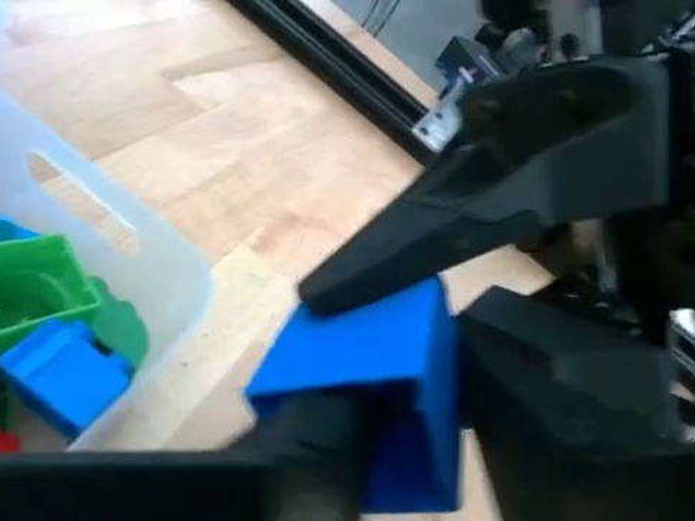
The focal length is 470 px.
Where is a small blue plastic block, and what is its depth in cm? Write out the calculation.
Position in the image: (70, 381)
Opposite edges: (27, 335), (102, 410)
Span in the image = √((102 − 27)² + (410 − 335)²) = 106 px
Actual span ≈ 3.2 cm
Depth = focal length × actual span ÷ span in the image = 470 × 3.2 ÷ 106 = 14.2 cm
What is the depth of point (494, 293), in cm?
15.6
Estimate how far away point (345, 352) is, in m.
0.085
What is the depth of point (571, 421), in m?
0.064
